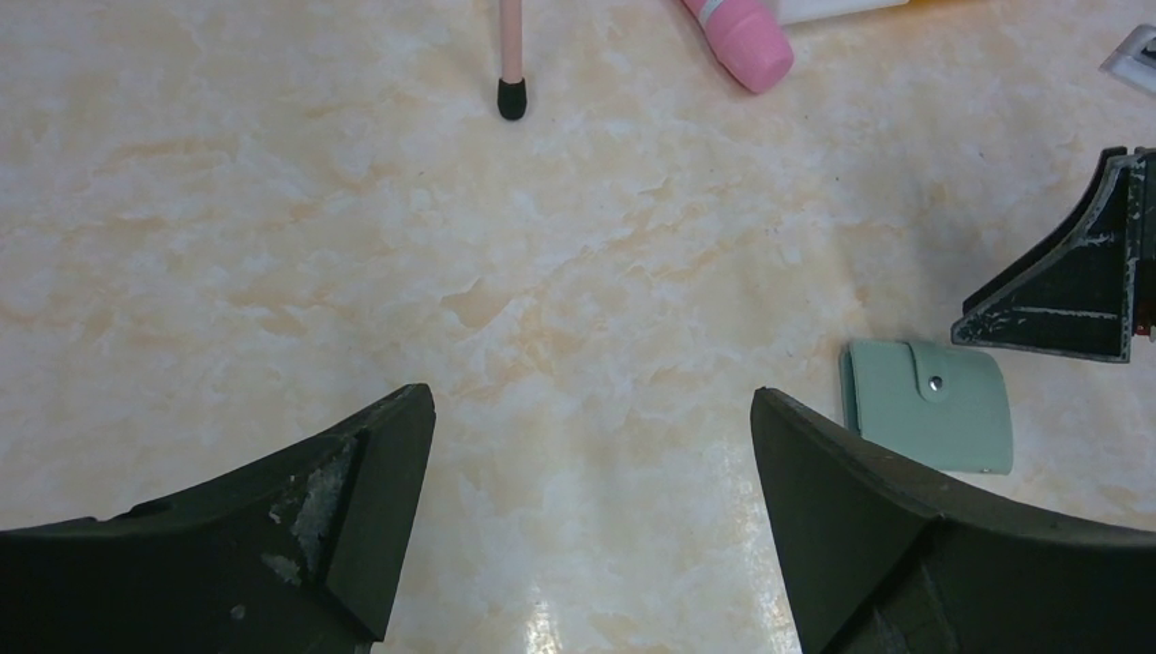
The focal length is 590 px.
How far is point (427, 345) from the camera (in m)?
0.353
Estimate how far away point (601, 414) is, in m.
0.356
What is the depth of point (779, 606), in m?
0.340
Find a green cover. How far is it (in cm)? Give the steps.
Position in the image: (945, 425)
Edges: (844, 403), (1008, 409)
Apparent span = √((1008 - 844)² + (409 - 403)²) = 164 px
Actual span ≈ 10.7 cm
Distance = focal length × actual span / apparent span = 590 × 10.7 / 164 = 38.5 cm
